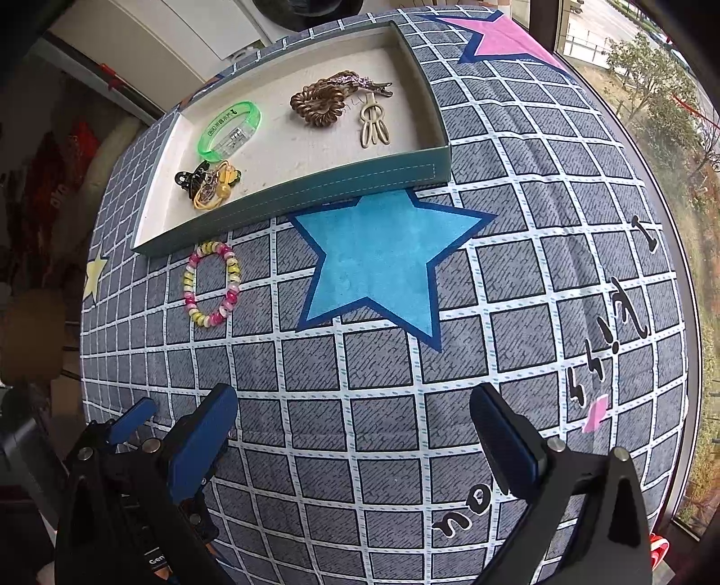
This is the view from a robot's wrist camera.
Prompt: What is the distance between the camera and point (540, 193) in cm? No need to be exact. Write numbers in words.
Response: fourteen centimetres

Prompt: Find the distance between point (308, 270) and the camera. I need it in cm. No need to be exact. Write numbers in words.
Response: eighteen centimetres

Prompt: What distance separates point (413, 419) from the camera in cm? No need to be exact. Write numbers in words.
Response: fourteen centimetres

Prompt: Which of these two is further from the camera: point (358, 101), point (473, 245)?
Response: point (358, 101)

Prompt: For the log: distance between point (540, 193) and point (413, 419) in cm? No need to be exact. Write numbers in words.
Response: sixteen centimetres

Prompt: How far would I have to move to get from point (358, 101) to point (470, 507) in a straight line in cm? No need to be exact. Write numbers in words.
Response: thirty-one centimetres

